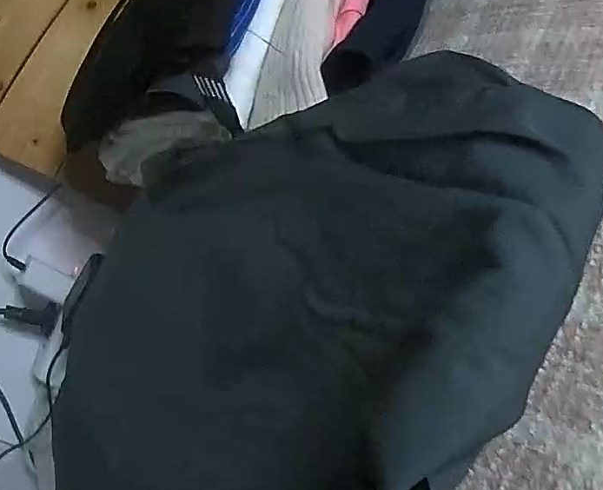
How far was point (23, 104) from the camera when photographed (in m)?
0.479

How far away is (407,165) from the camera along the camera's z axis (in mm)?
174

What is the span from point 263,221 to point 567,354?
11.8 cm

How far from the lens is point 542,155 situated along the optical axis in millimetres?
148

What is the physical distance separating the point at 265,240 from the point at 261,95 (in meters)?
0.100

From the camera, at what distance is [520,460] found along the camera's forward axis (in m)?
0.133

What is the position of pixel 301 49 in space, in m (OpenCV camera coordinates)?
(-0.003, -0.098, 0.255)

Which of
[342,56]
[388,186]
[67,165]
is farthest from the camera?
[67,165]

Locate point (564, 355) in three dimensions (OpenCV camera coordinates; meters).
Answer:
(0.075, 0.030, 0.138)

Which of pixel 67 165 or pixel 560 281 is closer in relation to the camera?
pixel 560 281

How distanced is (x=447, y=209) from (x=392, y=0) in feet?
0.535

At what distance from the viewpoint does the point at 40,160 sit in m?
0.490

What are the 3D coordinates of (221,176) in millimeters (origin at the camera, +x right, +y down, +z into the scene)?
(-34, -30, 226)

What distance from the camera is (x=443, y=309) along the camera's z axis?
13.8cm

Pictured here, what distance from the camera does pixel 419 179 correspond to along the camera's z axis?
16.9cm

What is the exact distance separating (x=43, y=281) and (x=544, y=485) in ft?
1.603

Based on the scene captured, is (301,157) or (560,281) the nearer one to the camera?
(560,281)

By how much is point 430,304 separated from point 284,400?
54 millimetres

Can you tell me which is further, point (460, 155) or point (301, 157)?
point (301, 157)

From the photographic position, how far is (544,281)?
132 mm

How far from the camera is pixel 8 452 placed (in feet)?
1.669

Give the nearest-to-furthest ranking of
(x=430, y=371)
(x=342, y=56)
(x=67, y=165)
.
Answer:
(x=430, y=371) < (x=342, y=56) < (x=67, y=165)

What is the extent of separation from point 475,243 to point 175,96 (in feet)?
0.589
